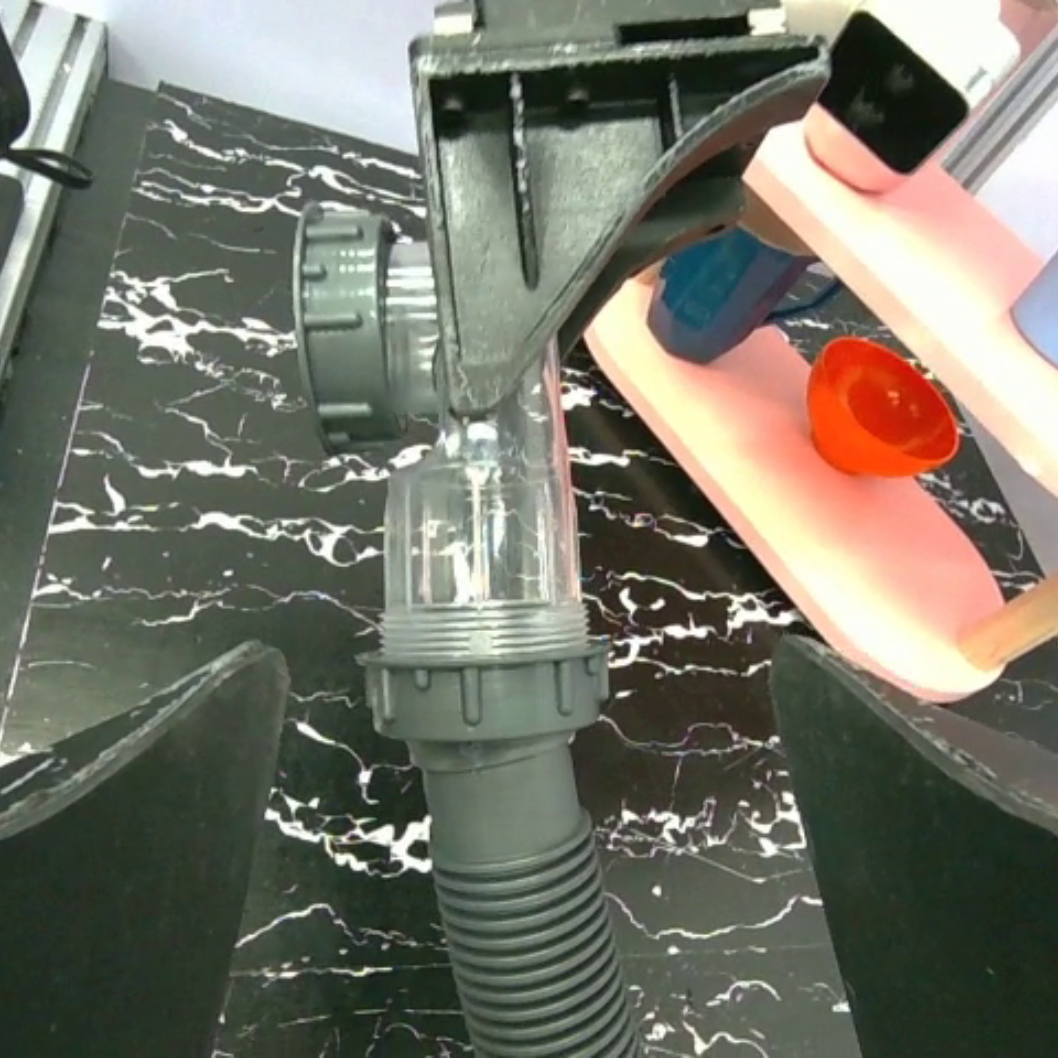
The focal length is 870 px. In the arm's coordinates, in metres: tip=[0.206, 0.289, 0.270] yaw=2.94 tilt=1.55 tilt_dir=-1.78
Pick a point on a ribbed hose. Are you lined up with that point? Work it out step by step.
Ribbed hose: pixel (527, 924)
Where the gripper would land if lowered straight down: (274, 967)
Error right in the image ~ 0.040 m
Error up in the image ~ -0.018 m (measured parallel to the ground, though from here the point appears above the landing spot)
Image right, in the arm's axes = (cos(yaw), sin(yaw)) = (cos(2.94), sin(2.94)) = (-0.980, 0.200)
Image up, in the arm's axes = (-sin(yaw), cos(yaw)) = (-0.200, -0.980)
Move = error right * image right + error up * image up = 0.040 * (-0.980, 0.200) + (-0.018) * (-0.200, -0.980) = (-0.036, 0.026) m
Goal = tip + move = (0.206, 0.289) + (-0.036, 0.026) = (0.170, 0.315) m
Length of the move = sqrt((-0.036)**2 + 0.026**2) = 0.044 m
Lined up (within 0.02 m)? 0.044 >= 0.02, so no
